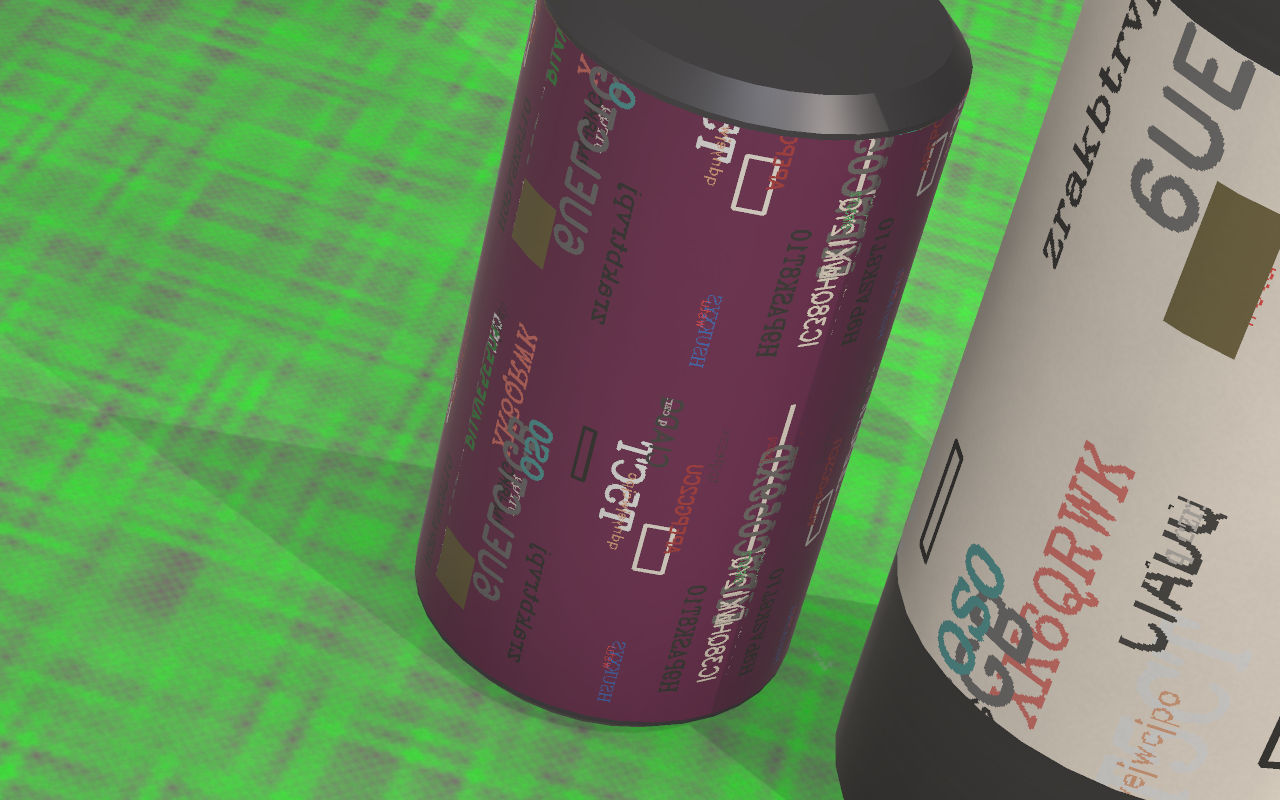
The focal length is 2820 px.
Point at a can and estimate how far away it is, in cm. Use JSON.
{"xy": [678, 339], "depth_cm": 41.5}
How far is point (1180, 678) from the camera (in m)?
0.403
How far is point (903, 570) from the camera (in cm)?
44.4
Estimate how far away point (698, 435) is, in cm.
42.5
